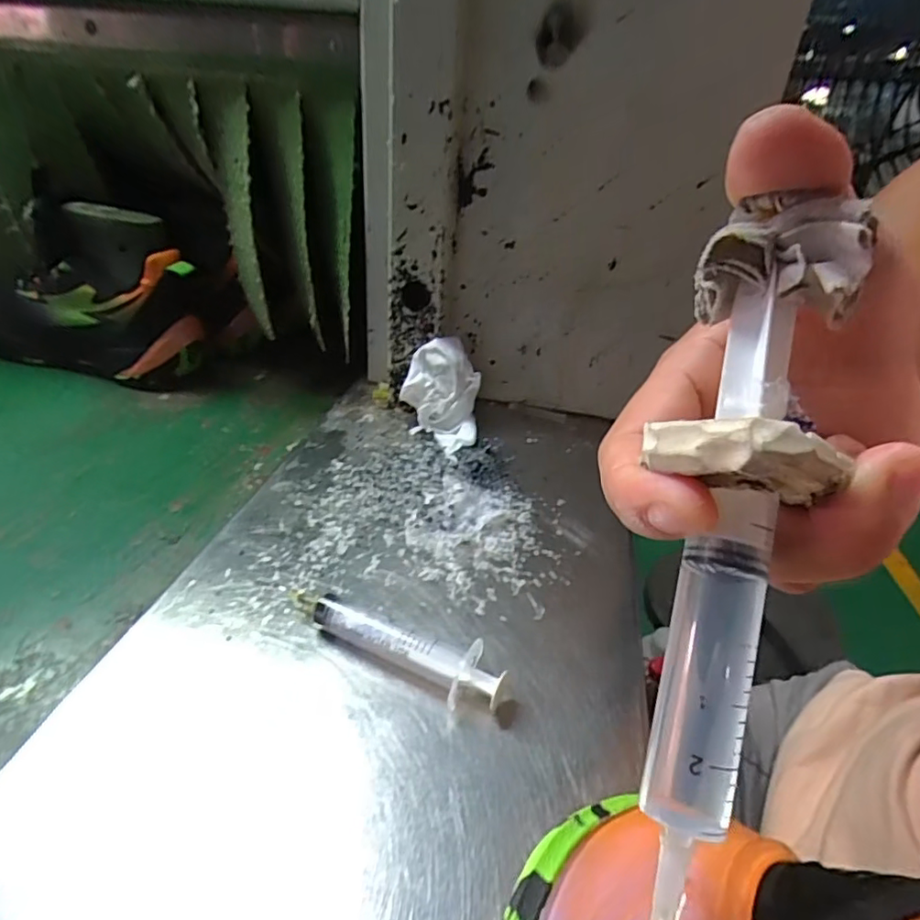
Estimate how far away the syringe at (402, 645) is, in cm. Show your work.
Endpoints: (308, 614), (507, 674)
Physical span: about 9.5 cm
Span in pixels = sqrt((507 - 308)^2 + (674 - 614)^2) = 208 px
Focal length: about 570 px
Distance from the camera = focal length * physical span / span in pixels = 570 * 9.5 / 208 = 26.0 cm
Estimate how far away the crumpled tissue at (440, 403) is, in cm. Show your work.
Endpoints: (447, 337), (447, 455)
Physical span: about 8.6 cm
Span in pixels = 455 - 337 = 118 px
Distance from the camera = focal length * physical span / span in pixels = 570 * 8.6 / 118 = 41.5 cm
